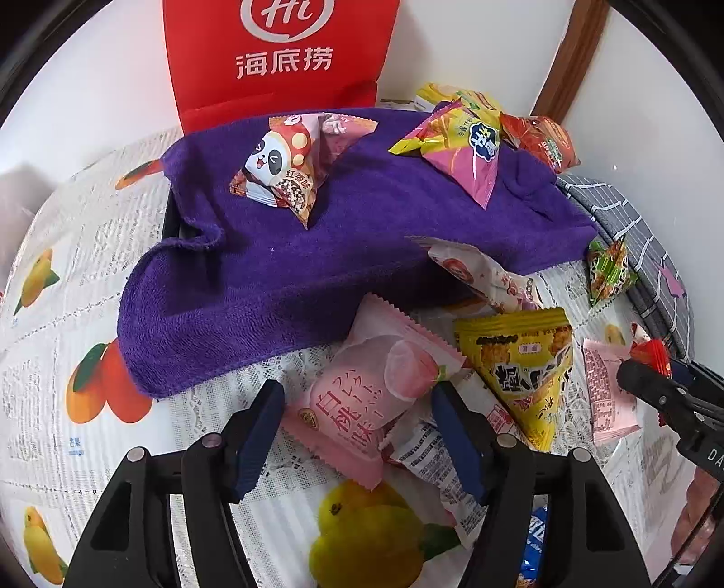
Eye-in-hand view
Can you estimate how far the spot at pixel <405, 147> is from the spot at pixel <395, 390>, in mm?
It comes to 224 mm.
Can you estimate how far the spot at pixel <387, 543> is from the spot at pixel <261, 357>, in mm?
It comes to 106 mm.
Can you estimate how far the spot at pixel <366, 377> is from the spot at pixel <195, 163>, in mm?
It comes to 207 mm.
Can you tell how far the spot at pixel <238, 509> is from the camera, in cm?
I'd estimate 9.3 cm.
